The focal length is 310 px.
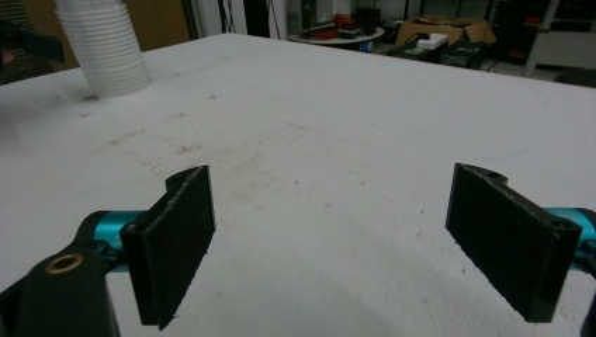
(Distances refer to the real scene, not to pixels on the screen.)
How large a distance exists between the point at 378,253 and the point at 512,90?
271 mm

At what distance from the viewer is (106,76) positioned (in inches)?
13.95

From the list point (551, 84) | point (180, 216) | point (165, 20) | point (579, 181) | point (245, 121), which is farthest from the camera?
point (165, 20)

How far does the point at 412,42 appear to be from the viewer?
4.945 feet

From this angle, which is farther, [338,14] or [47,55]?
[338,14]

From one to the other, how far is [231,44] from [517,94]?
463 millimetres

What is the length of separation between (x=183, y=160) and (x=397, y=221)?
6.43 inches

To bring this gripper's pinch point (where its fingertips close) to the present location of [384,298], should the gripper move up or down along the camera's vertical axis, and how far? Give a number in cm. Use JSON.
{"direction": "down", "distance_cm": 4.9}

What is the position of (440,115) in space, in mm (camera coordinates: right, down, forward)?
(130, -48, 276)

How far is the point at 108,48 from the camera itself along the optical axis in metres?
0.342

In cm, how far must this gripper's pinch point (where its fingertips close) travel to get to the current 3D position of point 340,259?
5.7

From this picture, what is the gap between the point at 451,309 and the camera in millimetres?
129

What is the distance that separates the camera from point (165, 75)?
0.431 meters

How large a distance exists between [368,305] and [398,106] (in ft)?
0.707

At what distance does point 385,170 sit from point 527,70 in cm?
162.0

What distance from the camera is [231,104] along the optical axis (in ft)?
1.069

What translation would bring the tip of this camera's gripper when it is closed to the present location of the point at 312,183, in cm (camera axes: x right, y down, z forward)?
(0.2, 0.1, 9.3)

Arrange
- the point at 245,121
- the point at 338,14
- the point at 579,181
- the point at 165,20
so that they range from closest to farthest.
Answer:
the point at 579,181
the point at 245,121
the point at 165,20
the point at 338,14

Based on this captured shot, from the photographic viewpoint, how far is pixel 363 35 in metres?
2.213

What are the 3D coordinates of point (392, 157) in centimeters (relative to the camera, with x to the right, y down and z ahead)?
(7.1, -0.8, 22.4)

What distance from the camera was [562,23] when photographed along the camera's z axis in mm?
1466

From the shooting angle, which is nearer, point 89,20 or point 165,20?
point 89,20

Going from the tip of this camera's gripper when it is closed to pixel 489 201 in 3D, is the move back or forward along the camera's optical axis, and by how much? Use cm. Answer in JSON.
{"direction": "back", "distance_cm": 4.2}

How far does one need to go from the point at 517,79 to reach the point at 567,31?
4.883ft

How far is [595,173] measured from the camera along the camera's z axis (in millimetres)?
197

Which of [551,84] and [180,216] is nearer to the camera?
[180,216]

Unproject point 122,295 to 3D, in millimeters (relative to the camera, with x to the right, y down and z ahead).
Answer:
(-82, 59, 142)
